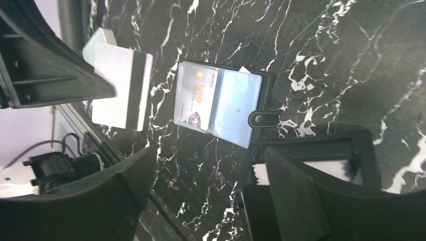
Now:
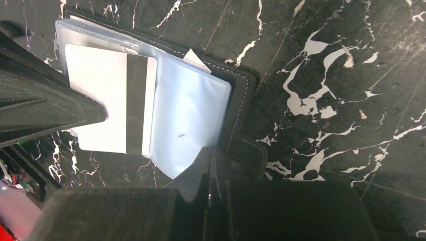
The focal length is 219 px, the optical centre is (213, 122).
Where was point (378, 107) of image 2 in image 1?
[330, 80]
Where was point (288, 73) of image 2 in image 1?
[290, 71]
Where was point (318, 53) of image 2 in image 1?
[301, 60]
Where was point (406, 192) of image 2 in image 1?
[354, 122]
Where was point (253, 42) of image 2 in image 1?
[273, 59]
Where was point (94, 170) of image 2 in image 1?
[172, 156]
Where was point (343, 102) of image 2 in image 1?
[315, 80]
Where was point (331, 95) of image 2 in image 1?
[310, 78]
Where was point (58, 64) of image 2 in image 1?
[167, 85]
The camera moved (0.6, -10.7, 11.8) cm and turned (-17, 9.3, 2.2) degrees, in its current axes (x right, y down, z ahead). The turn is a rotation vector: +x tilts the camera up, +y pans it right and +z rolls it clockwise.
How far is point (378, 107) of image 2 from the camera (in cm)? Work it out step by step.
Same point in image 1: (330, 80)
Lens distortion: small
Without the rotation = (330, 80) rotated by (17, -9.3, -2.2) degrees = (294, 8)
Shift in y = 8 - 107 = -99 px
Pixels from centre = 8 - 122 = -114 px
Depth = (focal length × move down - pixels from centre × move ahead) / shift = (219 × (-10.7) - (-114) × 11.8) / (-99) = (-2343.3 - (-1345.2)) / (-99) = -998.1 / (-99) = 10.1 cm
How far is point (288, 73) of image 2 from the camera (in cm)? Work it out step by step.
Same point in image 1: (290, 71)
Lens distortion: small
Without the rotation = (290, 71) rotated by (17, -9.3, -2.2) degrees = (255, -3)
Shift in y = -3 - 73 = -76 px
Pixels from centre = -3 - 122 = -125 px
Depth = (focal length × move down - pixels from centre × move ahead) / shift = (219 × (-10.7) - (-125) × 11.8) / (-76) = (-2343.3 - (-1475)) / (-76) = -868.3 / (-76) = 11.4 cm
